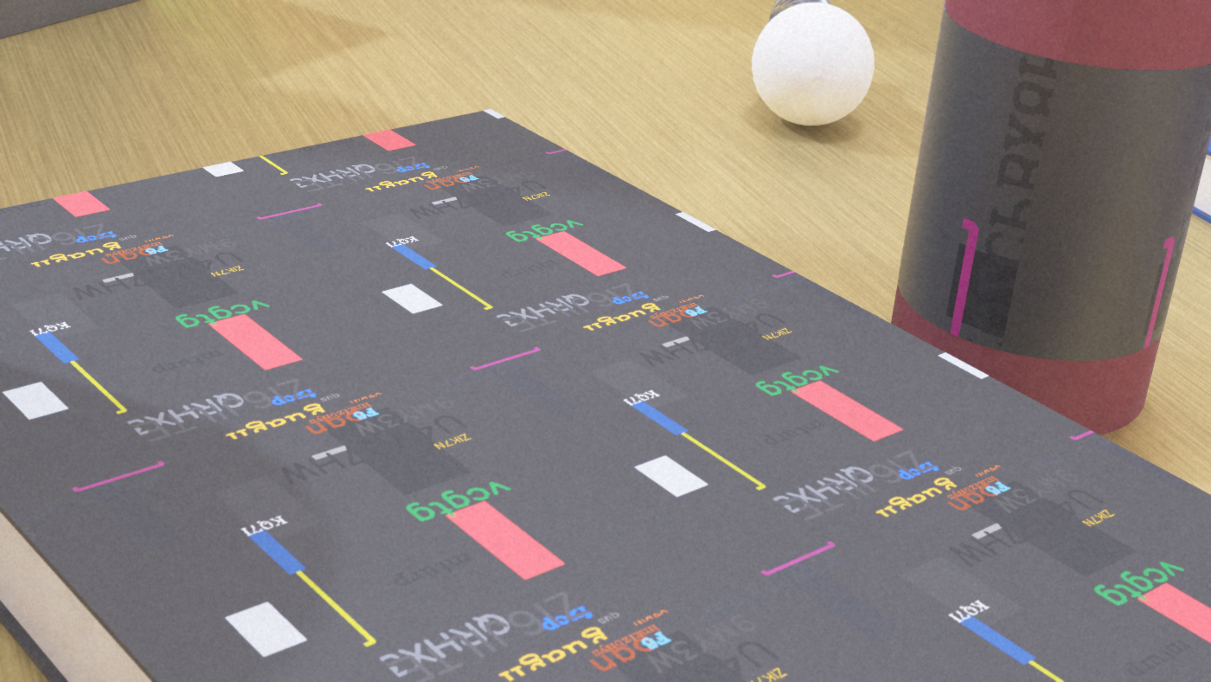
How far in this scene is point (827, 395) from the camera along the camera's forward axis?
272 mm

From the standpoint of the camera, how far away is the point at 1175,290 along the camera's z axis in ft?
1.196

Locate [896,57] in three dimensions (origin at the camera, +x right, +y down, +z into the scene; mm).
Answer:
(77, -75, 483)

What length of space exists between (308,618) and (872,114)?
264 mm

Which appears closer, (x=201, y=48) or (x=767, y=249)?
(x=767, y=249)

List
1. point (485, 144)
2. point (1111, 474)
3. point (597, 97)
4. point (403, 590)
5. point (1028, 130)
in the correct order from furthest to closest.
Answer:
point (597, 97), point (485, 144), point (1028, 130), point (1111, 474), point (403, 590)

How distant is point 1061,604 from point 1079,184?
0.083 meters

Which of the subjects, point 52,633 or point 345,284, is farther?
point 345,284

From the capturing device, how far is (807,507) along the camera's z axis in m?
0.244

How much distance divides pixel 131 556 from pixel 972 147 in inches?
5.80

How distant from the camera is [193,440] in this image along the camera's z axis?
9.71 inches

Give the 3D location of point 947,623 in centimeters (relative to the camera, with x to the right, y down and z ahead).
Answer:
(4.2, 3.4, 22.3)

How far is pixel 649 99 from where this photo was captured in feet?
1.442

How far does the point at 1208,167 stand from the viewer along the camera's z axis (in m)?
0.397

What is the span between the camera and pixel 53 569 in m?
0.219

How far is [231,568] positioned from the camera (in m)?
0.221
